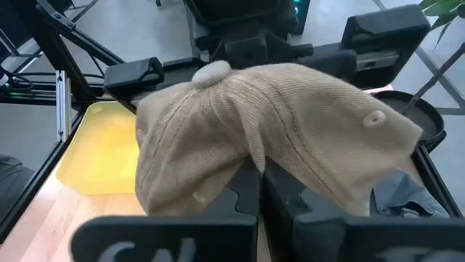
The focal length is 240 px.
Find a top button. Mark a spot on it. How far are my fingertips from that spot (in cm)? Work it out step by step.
Where the fingertips would meet: pixel (254, 171), depth ≈ 10.9 cm
Top button: pixel (213, 72), depth ≈ 11.5 cm
Ahead = object depth − fingertip depth = 11.5 − 10.9 = 0.6 cm
Right of the fingertips ≈ -1.9 cm
Down from the fingertips ≈ -4.7 cm
Distance = √(ahead² + right² + down²) = √(0.6² + (-1.9)² + (-4.7)²) = 5.1 cm
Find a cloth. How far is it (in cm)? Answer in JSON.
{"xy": [402, 199], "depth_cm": 35.3}
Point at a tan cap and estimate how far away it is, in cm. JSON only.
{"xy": [277, 111], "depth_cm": 10.6}
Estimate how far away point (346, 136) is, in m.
0.12
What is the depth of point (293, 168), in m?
0.11
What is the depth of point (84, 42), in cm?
44.0
